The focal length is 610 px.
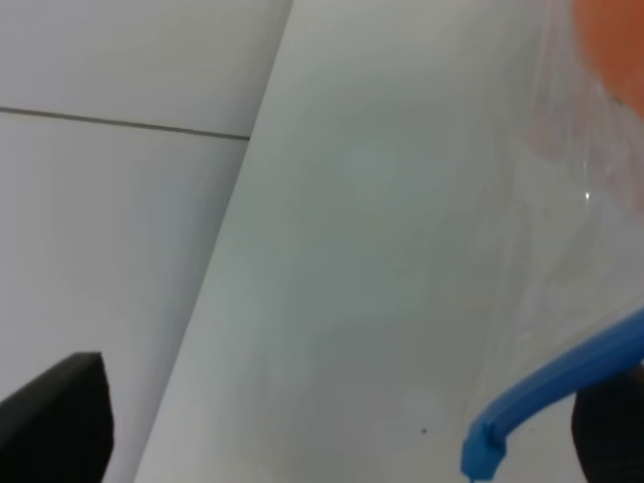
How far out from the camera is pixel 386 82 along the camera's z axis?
0.321 metres

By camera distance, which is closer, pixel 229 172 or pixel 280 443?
pixel 280 443

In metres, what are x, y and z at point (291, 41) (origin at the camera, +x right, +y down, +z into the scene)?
(-0.018, -0.121, 0.379)

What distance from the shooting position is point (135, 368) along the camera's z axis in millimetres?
517

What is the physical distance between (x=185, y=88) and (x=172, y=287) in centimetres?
15.9

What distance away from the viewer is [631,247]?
0.218m

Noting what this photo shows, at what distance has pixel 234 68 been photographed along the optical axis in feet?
1.381

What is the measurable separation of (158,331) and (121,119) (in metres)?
0.174

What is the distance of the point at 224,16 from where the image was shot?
0.413m

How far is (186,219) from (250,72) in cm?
12.9

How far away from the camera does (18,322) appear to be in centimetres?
47.4

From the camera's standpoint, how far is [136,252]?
0.481m

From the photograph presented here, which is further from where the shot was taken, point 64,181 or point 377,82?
point 64,181

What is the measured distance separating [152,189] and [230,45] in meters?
0.125

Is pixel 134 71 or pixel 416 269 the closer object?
pixel 416 269

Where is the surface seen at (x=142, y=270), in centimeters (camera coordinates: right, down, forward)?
(-14.1, 2.6, 48.6)

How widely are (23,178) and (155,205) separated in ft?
0.301

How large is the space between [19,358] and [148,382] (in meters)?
0.102

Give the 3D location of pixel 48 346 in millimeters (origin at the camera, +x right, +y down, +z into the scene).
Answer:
(-215, 86, 489)

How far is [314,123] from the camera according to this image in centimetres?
35.1

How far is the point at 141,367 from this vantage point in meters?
0.517
